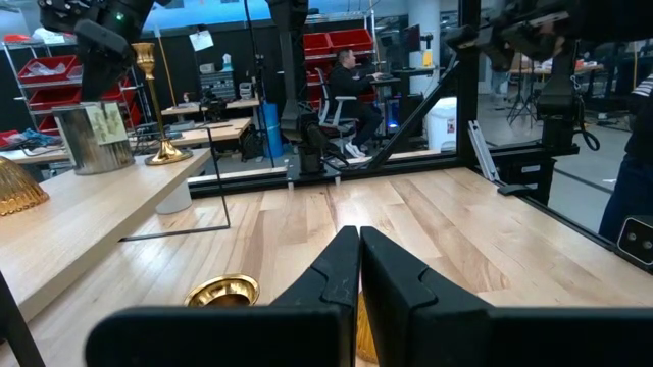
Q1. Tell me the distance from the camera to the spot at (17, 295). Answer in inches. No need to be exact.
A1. Looking through the camera, the spot at (17, 295) is about 7 in away.

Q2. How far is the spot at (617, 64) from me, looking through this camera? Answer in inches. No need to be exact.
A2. The camera sees the spot at (617, 64) at a depth of 144 in.

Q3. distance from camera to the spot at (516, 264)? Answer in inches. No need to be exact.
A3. From the lens, the spot at (516, 264) is about 16 in away.

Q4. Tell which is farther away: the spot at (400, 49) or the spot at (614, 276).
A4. As for the spot at (400, 49) and the spot at (614, 276), the farther away is the spot at (400, 49).

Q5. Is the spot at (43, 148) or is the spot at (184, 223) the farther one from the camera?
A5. Given the spot at (43, 148) and the spot at (184, 223), the farther one from the lens is the spot at (43, 148).

